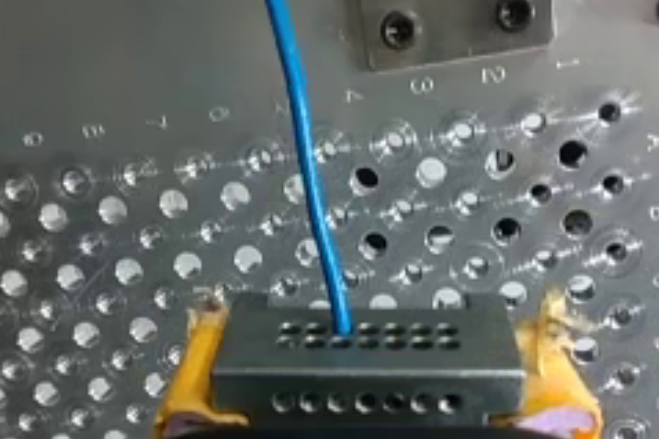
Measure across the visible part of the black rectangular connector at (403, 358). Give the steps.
Actual span ≈ 4.2 cm
Edge pixels: (216, 358), (519, 358)
Span in the image = 519 - 216 = 303 px
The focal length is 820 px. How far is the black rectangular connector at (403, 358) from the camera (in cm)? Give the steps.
Depth = focal length · actual span / span in the image = 820 · 4.2 / 303 = 11.4 cm
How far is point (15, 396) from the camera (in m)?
0.289
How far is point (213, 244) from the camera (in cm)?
26.0
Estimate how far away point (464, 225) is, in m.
0.247
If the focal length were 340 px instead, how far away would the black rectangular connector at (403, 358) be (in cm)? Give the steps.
Depth = focal length · actual span / span in the image = 340 · 4.2 / 303 = 4.7 cm
